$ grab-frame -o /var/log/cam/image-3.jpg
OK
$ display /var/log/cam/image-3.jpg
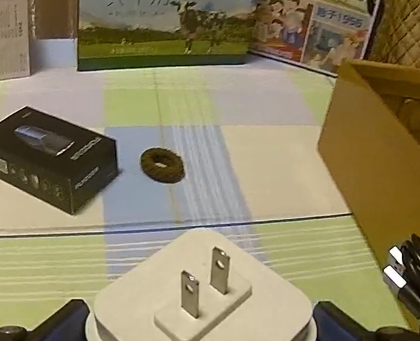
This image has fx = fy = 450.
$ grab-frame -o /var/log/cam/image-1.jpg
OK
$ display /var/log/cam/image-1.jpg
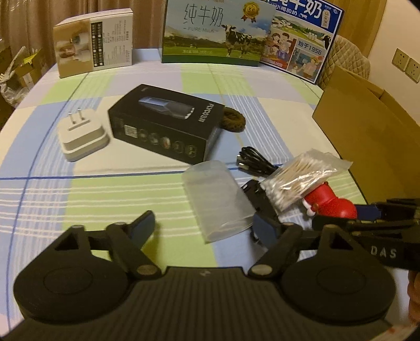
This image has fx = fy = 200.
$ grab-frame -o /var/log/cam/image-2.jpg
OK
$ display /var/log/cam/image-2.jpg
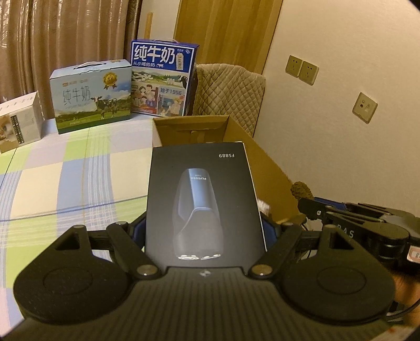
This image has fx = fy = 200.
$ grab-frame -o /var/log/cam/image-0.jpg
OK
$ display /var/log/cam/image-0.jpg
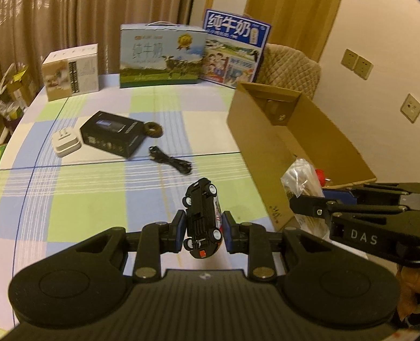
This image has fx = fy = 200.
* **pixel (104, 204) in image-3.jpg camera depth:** 435 millimetres
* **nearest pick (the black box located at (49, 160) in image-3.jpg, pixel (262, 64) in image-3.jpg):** The black box located at (49, 160) in image-3.jpg
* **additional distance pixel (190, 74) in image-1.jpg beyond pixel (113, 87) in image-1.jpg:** 71 millimetres
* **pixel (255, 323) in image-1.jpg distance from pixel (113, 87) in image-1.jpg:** 383 millimetres
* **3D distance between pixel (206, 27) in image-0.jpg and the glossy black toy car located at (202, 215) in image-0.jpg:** 668 millimetres
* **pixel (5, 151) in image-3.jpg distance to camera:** 409 millimetres
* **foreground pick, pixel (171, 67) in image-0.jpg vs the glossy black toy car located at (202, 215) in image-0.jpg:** The glossy black toy car located at (202, 215) in image-0.jpg
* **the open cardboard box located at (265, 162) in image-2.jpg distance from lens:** 415 millimetres
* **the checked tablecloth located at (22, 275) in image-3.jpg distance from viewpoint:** 352 millimetres
